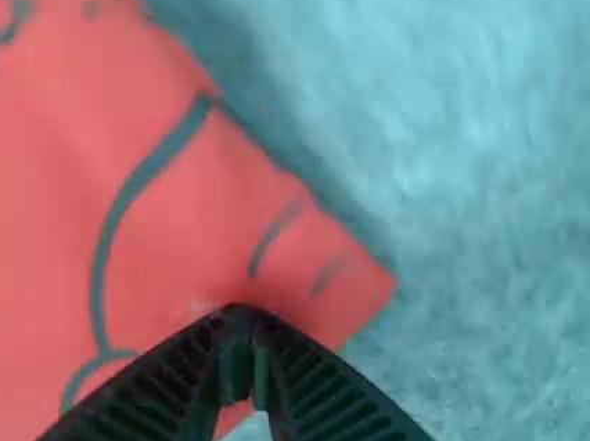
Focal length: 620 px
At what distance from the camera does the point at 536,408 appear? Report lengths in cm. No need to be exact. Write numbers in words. Fourteen centimetres
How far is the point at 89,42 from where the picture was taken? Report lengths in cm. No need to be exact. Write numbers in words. Eleven centimetres
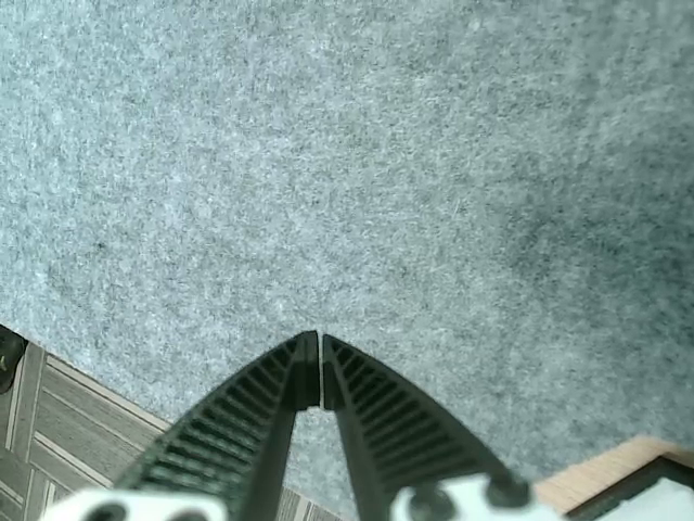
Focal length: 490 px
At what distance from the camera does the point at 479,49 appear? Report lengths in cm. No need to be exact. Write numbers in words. Nineteen centimetres
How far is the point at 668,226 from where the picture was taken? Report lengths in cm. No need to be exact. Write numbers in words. Seventeen centimetres
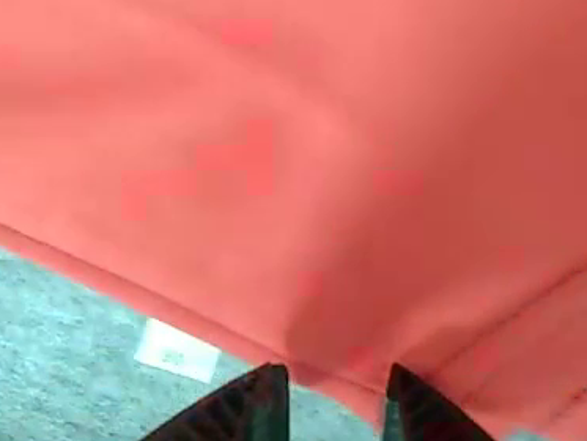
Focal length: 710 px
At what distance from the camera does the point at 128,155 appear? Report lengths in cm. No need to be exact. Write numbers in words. Thirteen centimetres
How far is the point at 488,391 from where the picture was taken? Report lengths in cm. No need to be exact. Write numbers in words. Thirteen centimetres
